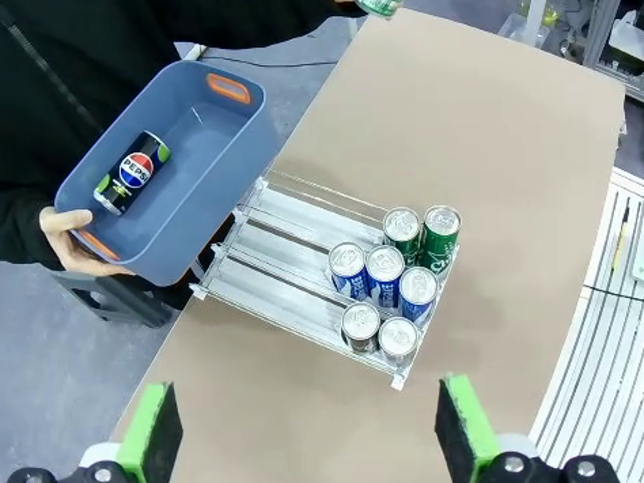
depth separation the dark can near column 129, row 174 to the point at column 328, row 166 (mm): 266
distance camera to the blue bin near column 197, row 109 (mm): 710
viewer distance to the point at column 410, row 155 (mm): 873
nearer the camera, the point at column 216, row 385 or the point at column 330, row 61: point at column 216, row 385
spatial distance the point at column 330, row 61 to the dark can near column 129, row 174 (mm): 1764
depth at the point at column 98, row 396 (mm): 1670
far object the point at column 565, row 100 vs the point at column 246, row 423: point at column 565, row 100
